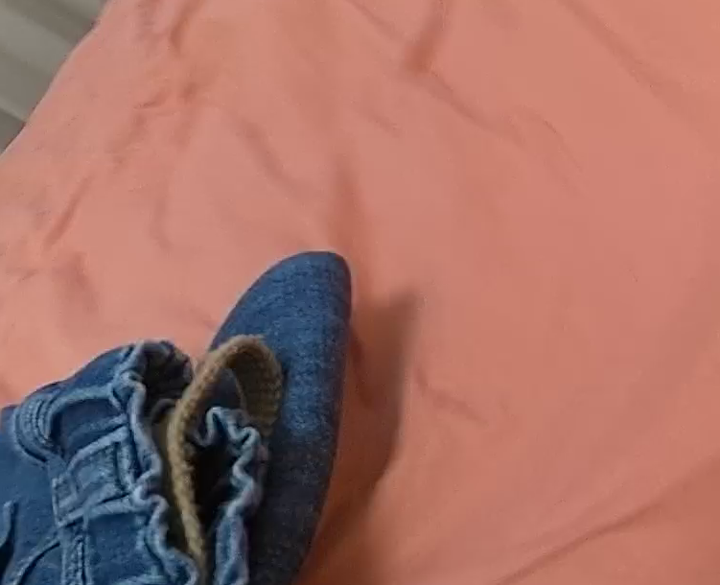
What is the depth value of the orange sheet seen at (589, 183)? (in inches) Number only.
7.6
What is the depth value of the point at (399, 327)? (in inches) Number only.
8.4
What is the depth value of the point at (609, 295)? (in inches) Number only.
6.9
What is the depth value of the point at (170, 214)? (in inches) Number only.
13.8
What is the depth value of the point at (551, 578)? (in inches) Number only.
5.6
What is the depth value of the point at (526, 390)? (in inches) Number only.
7.0
